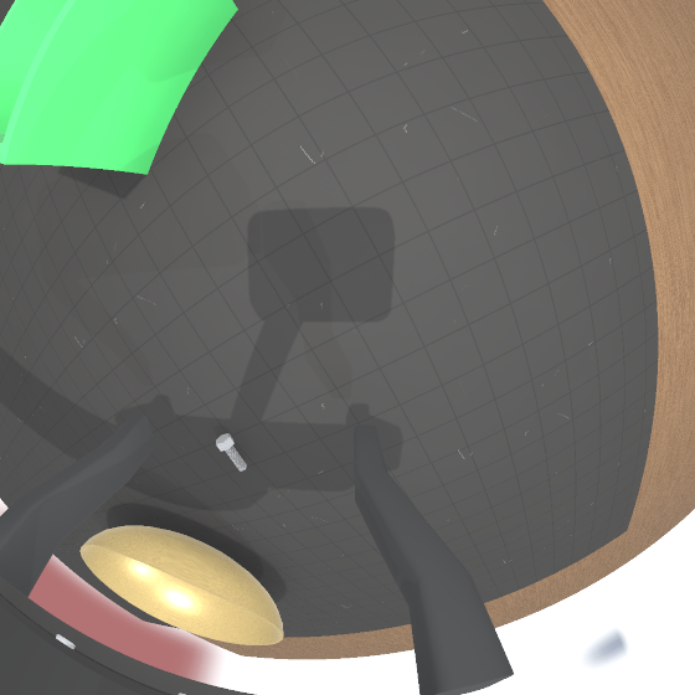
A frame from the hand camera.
Question: which one is more distant the point at (104,466) or the bolt located at (233,453)
Answer in a sentence.
Answer: As for the point at (104,466) and the bolt located at (233,453), the farther away is the bolt located at (233,453).

Question: I want to know how far the bowl located at (180,595) is from the camera. Answer in a sentence.
Answer: The distance from the camera to the bowl located at (180,595) comes out to 0.237 metres.

Question: How far does the point at (302,184) lie from the point of view of this shot? Answer in a sentence.
Answer: The distance between the lens and the point at (302,184) is 0.117 metres.

Question: Find the distance between the bolt located at (233,453) and the point at (408,420). Answer in a sentence.
Answer: Measured point to point, the bolt located at (233,453) and the point at (408,420) are 0.099 metres apart.

Question: For this image, determine the depth of the point at (408,420). Answer in a sentence.
Answer: The point at (408,420) has a depth from the camera of 0.159 metres.

Question: Say whether the point at (608,348) is located less than 0.09 metres from the camera that shot this.
Answer: no

